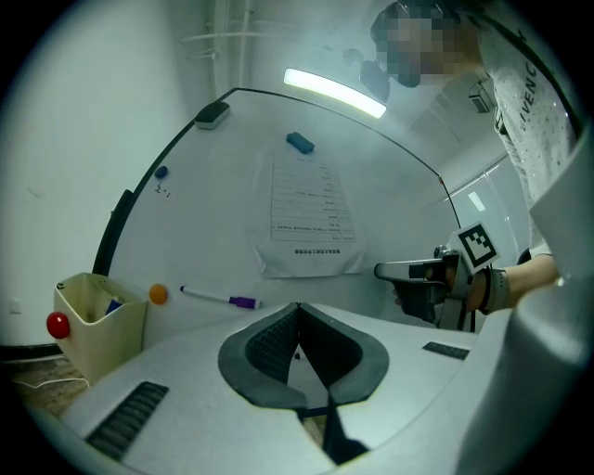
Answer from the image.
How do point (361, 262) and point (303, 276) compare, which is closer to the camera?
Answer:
Point (303, 276).
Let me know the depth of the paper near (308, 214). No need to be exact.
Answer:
255 mm.
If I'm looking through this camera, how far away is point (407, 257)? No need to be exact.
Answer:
289 mm.
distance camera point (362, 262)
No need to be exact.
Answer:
250 mm.
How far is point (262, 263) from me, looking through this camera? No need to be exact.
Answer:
207 mm.
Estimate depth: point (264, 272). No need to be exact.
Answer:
203 mm.
